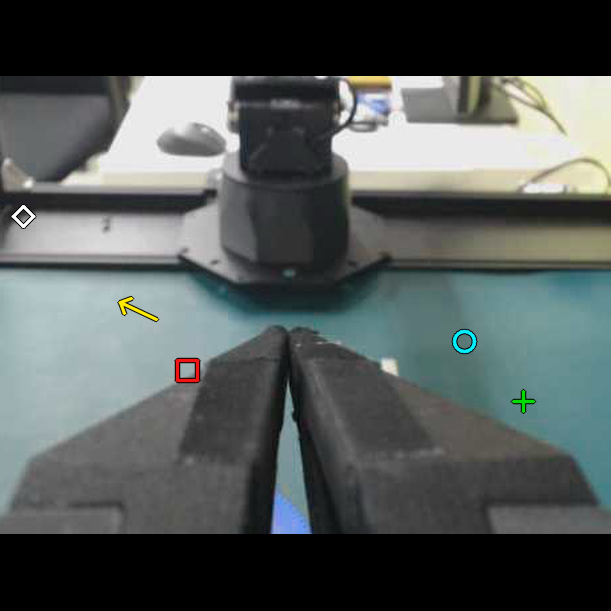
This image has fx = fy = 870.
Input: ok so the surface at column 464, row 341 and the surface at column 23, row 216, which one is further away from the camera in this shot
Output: the surface at column 23, row 216
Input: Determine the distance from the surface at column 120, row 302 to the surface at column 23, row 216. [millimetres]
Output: 204 millimeters
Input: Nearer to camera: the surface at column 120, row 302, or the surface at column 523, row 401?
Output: the surface at column 523, row 401
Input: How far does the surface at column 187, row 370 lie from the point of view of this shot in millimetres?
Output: 654 millimeters
